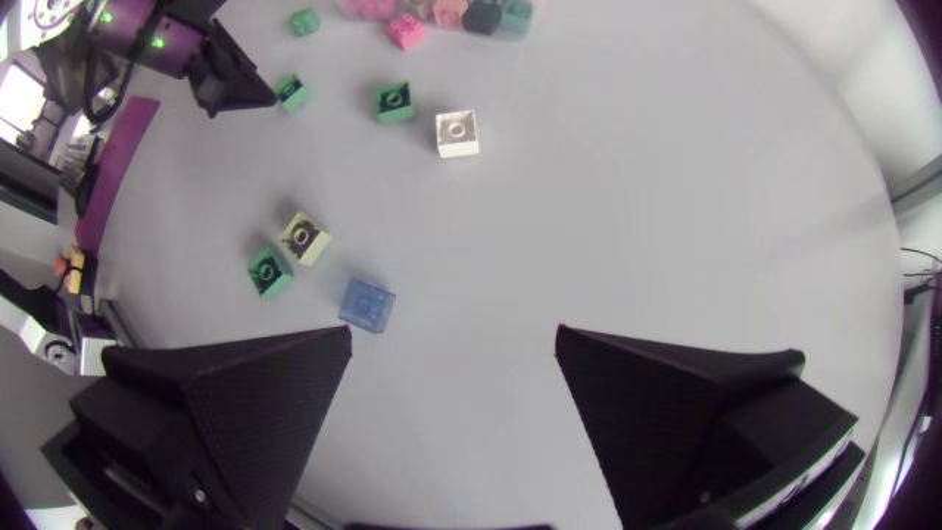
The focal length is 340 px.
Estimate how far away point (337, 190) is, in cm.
27.8
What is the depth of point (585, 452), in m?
0.207
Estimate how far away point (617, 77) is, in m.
0.274
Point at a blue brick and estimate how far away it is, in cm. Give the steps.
Position in the image: (368, 304)
Endpoints: (359, 327), (373, 285)
Size in pixels = √((373 − 359)² + (327 − 285)²) = 44 px
True size ≈ 3.2 cm
Distance = focal length × true size / size in pixels = 340 × 3.2 / 44 = 24.7 cm
